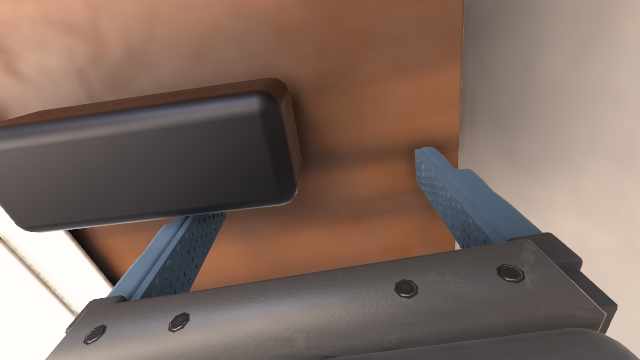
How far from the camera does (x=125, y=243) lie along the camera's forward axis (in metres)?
0.183

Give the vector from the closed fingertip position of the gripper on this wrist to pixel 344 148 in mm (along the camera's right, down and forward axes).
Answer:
(16, -20, -2)

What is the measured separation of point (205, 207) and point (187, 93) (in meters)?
0.049

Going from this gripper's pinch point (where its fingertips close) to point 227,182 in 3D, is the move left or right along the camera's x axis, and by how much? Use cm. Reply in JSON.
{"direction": "left", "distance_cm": 3.4}

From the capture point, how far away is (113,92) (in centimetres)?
13.6

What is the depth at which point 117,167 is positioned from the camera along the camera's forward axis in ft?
0.348

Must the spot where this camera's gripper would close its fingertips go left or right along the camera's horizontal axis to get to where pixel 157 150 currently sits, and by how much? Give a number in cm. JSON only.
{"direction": "left", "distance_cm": 5.9}

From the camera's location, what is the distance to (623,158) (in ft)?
1.345

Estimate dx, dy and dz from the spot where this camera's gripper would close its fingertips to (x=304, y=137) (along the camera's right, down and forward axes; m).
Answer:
(-0.006, -0.026, -0.005)

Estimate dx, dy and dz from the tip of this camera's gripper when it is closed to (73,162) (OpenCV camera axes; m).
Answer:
(-0.092, -0.009, -0.048)

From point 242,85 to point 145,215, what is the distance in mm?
70

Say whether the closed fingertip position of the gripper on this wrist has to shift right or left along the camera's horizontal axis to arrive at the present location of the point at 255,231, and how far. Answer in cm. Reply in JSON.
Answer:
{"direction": "left", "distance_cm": 3.9}

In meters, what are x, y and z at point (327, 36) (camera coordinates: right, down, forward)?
(0.003, -0.066, 0.125)

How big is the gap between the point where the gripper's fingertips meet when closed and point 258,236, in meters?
0.059

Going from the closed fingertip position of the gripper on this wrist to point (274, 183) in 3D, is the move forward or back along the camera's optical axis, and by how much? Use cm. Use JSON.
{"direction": "back", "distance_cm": 4.3}

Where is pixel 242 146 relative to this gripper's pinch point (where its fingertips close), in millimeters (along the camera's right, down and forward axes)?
(-26, -15, -51)

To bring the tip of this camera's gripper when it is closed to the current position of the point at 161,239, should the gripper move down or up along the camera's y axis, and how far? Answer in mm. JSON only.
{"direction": "down", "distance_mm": 23}

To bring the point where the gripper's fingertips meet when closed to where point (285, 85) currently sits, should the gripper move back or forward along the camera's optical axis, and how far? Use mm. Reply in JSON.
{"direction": "back", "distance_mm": 28}

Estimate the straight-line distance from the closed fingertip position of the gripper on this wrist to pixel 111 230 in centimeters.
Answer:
13.9

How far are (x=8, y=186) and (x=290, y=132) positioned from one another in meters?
0.116
